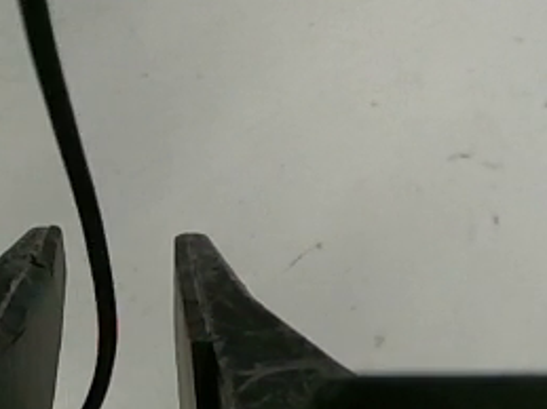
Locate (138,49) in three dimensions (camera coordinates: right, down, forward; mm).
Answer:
(-49, -56, 293)

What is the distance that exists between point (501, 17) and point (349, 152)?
142 millimetres

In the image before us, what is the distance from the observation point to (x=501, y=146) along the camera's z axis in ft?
1.40

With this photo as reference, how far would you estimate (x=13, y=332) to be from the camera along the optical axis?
0.10 metres

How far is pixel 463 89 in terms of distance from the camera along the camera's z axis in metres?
0.41

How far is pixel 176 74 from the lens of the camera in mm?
303

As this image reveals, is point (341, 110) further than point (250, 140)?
Yes

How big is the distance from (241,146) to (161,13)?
5.9cm

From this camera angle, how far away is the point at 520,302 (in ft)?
1.37

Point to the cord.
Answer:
[43,34]

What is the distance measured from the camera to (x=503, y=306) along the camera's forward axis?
40.8 cm

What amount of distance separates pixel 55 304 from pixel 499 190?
31.5 cm

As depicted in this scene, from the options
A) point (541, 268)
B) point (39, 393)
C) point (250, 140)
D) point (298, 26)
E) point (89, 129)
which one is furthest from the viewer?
point (541, 268)

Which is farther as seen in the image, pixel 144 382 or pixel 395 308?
pixel 395 308

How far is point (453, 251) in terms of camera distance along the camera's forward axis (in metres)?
0.39

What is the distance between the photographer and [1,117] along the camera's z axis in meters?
0.26

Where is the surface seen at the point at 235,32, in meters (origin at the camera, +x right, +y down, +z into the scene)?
(-0.015, -0.068, 0.324)

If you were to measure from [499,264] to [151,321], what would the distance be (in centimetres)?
19.5
